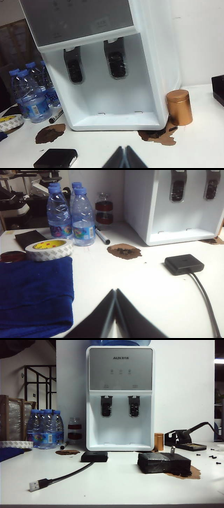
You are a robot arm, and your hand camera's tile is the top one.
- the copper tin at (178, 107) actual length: 8 cm.
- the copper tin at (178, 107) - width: 4 cm.
